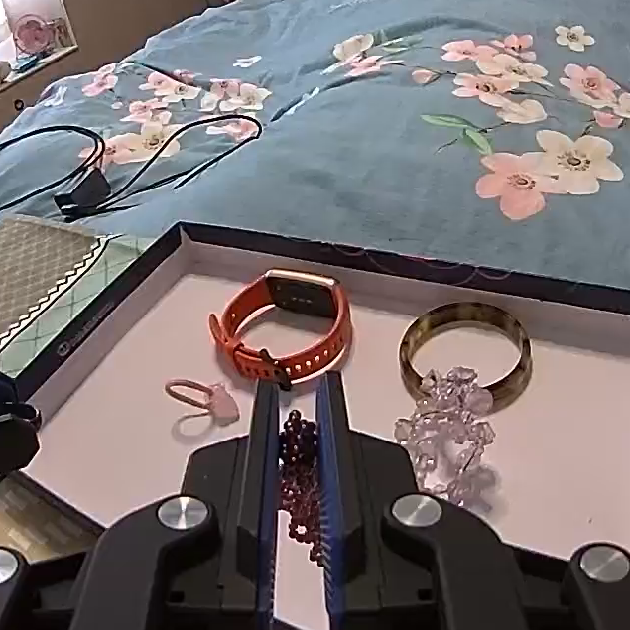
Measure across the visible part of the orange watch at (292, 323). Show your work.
True size: about 6.7 cm
Opposite edges: (232, 365), (342, 290)
Apparent size = sqrt((342 - 232)^2 + (365 - 290)^2) = 133 px
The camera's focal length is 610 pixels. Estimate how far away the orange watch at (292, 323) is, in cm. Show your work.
Distance = focal length * true size / apparent size = 610 * 6.7 / 133 = 30.7 cm
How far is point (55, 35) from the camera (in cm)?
237.3
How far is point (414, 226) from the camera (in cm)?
49.7
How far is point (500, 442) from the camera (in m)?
0.237
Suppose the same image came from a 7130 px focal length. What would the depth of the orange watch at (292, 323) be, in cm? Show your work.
Distance = focal length * true size / apparent size = 7130 * 6.7 / 133 = 359.2 cm
